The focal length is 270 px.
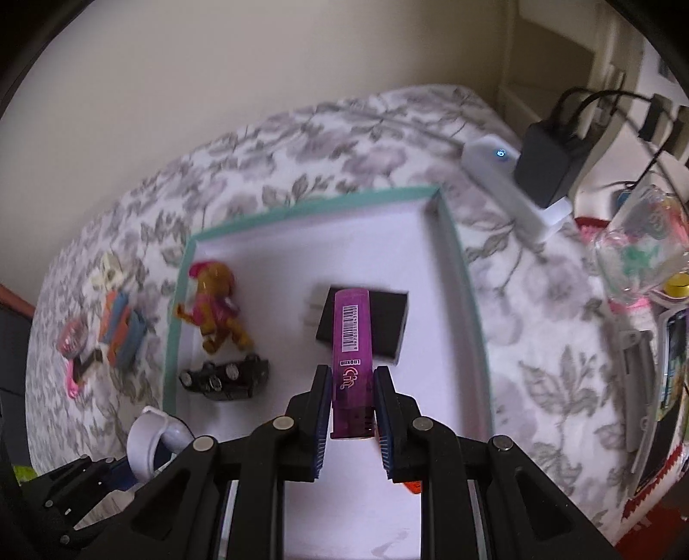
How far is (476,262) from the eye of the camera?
0.620ft

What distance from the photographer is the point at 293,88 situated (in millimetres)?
302

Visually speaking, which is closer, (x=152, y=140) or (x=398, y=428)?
(x=398, y=428)

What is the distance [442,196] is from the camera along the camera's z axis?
0.590 ft

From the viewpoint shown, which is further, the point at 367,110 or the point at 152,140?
the point at 152,140

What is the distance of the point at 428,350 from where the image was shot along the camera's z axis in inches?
6.72

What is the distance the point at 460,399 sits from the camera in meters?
0.155

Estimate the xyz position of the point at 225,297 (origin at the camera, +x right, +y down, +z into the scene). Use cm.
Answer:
(-9.7, -0.5, 19.2)

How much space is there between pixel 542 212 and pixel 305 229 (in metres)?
0.205

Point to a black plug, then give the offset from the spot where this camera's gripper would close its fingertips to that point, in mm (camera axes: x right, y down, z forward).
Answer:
(547, 163), offset (139, -136, 0)

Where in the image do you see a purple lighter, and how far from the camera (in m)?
[350, 345], 0.129 m

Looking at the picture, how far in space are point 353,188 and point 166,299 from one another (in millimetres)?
225

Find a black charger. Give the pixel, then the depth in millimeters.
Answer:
[383,322], 153 millimeters

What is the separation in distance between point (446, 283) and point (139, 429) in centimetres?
21.8

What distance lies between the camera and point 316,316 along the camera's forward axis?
193mm

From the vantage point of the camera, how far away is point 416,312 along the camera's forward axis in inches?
7.14

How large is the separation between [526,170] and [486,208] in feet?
0.184

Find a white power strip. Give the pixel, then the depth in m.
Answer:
[508,181], 0.180 m

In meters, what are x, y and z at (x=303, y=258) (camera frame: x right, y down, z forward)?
(-0.038, -0.037, 0.213)

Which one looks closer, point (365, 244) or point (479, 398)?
point (479, 398)

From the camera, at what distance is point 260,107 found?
0.321 m
